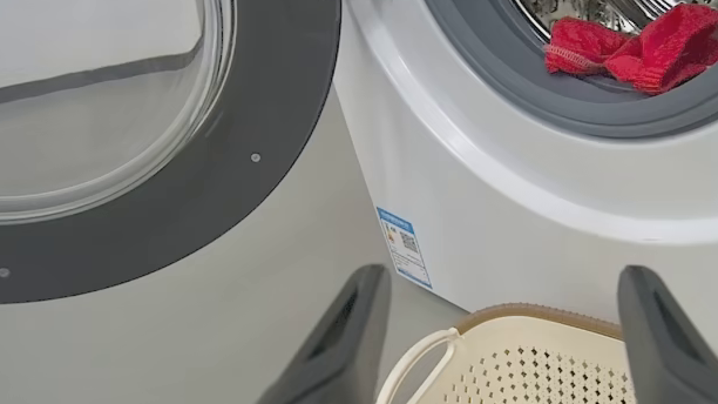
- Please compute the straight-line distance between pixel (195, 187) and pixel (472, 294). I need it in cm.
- 31.4 cm
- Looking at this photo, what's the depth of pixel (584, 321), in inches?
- 17.8 in
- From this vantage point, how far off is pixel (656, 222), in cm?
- 38.7 cm
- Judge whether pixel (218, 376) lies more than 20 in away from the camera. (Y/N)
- Y
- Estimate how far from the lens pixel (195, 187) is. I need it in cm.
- 49.9 cm
